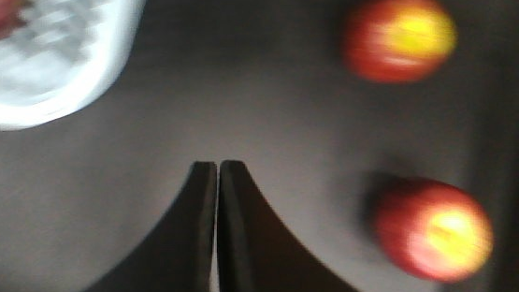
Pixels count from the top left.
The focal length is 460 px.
Getting the TCP in line with the apple @ (432, 229) takes 162 mm to the right and 159 mm down.
Measured along the approach axis, the fingertips are short of the apple @ (432, 229) by 182 mm.
